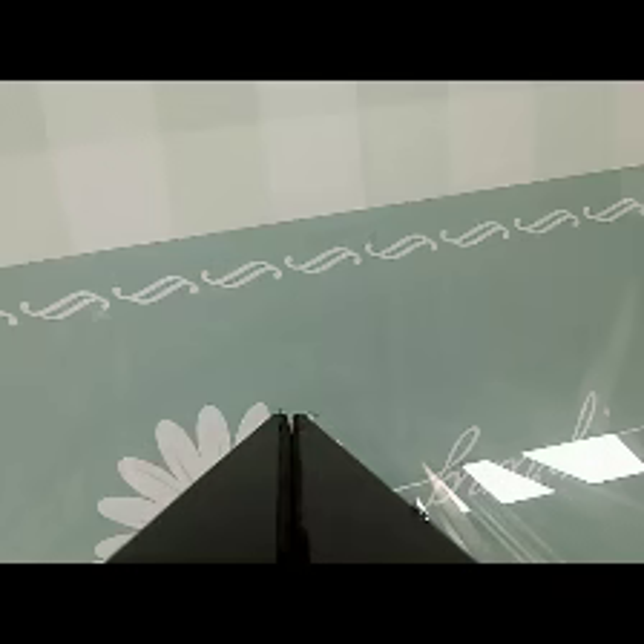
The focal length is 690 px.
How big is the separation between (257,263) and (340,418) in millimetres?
81

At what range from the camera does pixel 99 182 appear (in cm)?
25.5

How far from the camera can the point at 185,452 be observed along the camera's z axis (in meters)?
0.294

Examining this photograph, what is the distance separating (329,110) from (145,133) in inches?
2.80

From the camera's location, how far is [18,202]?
0.249m

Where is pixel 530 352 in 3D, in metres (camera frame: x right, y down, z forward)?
(0.109, 0.009, 0.326)

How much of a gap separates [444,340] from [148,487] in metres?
0.145

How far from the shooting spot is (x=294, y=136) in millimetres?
268

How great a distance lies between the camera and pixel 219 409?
0.959ft

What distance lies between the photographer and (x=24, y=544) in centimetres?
28.6

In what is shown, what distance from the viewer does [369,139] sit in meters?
0.276

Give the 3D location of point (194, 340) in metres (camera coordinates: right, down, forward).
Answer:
(-0.043, 0.003, 0.281)

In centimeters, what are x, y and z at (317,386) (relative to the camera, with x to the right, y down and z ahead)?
(0.8, 2.3, 30.1)

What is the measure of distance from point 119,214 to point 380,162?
0.106 meters

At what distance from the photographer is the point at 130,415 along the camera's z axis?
0.928ft

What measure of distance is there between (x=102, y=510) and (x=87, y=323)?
0.269ft

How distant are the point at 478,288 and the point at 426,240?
35 millimetres

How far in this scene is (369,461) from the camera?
1.046 feet
